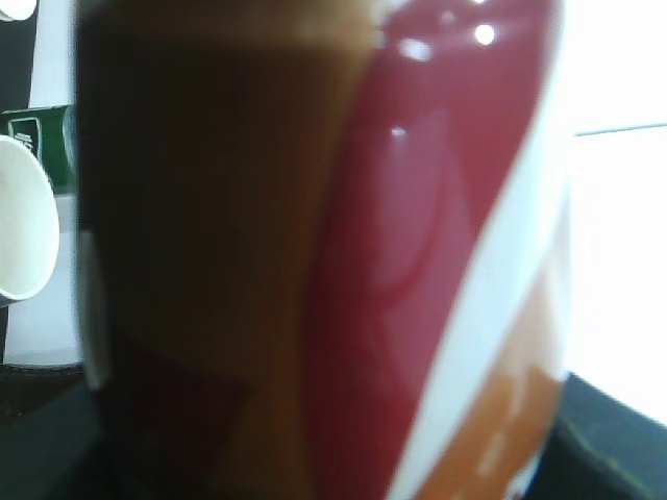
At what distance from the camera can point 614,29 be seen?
514mm

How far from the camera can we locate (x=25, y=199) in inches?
12.66

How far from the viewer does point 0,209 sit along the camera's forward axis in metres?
0.304

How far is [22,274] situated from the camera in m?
0.300

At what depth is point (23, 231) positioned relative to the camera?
314 millimetres

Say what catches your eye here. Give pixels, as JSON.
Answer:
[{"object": "bottle", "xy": [313, 250]}]

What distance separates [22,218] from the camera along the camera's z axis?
316 mm

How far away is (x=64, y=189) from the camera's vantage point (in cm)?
39.4
